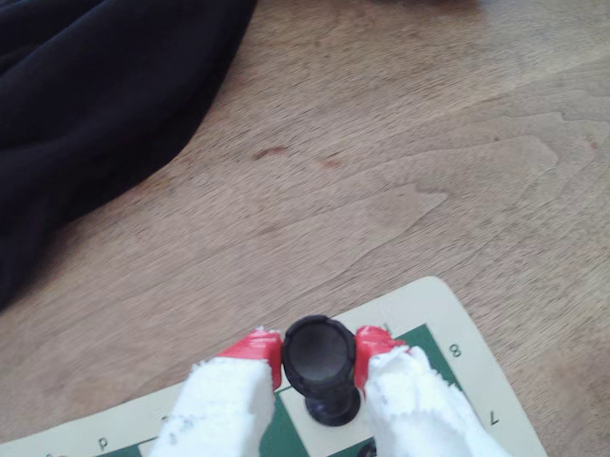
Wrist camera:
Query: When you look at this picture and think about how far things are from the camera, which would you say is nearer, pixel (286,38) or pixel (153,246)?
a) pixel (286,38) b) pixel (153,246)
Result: b
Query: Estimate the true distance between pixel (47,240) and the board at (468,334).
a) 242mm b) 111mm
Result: a
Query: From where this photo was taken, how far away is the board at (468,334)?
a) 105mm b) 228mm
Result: b
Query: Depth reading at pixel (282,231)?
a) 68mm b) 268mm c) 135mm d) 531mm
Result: b
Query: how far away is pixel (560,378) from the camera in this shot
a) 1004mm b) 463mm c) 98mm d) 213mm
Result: d
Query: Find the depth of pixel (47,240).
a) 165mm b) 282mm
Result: b
